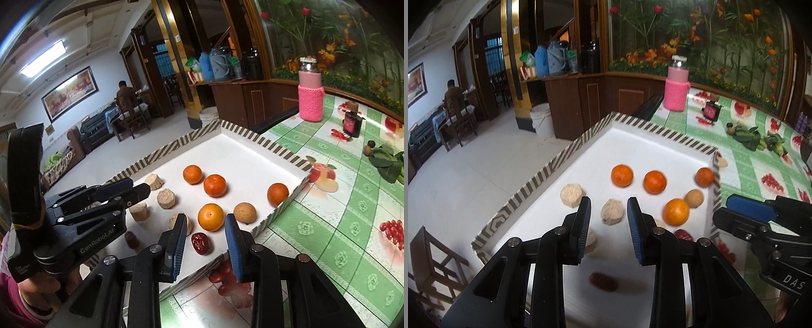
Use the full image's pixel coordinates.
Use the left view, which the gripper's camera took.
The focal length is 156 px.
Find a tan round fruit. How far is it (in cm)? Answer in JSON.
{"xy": [244, 212], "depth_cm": 17.7}
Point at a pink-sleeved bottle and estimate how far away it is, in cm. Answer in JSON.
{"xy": [310, 96], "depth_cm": 30.3}
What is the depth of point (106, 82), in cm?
337.0
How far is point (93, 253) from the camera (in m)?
0.083
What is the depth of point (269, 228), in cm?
17.7
